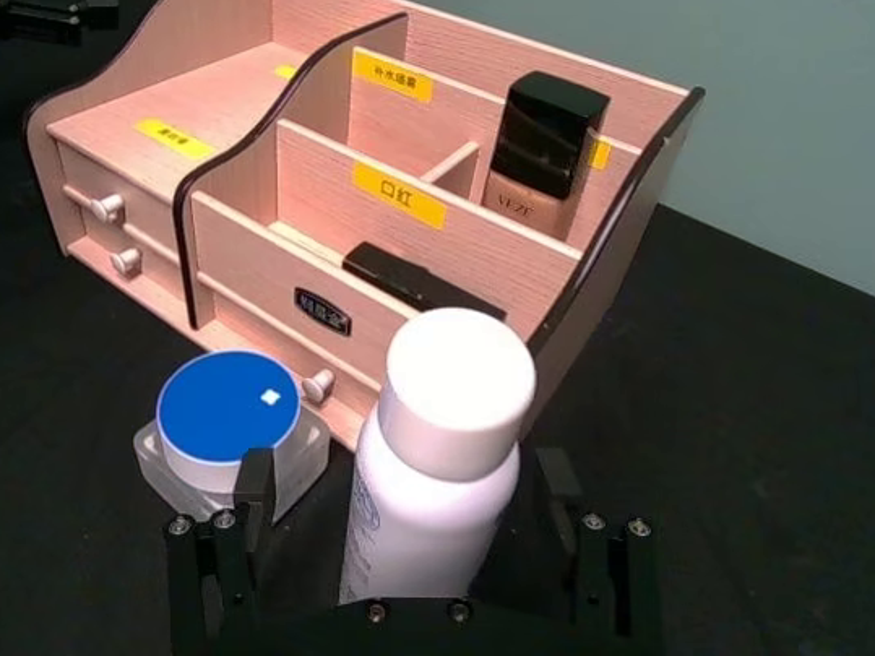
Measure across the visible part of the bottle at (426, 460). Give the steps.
True size ≈ 4.0 cm
Edge pixels: (358, 447), (516, 477)
Apparent size = √((516 − 358)² + (477 − 447)²) = 161 px
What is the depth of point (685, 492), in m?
0.290
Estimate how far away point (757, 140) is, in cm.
42.9
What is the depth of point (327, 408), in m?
0.301
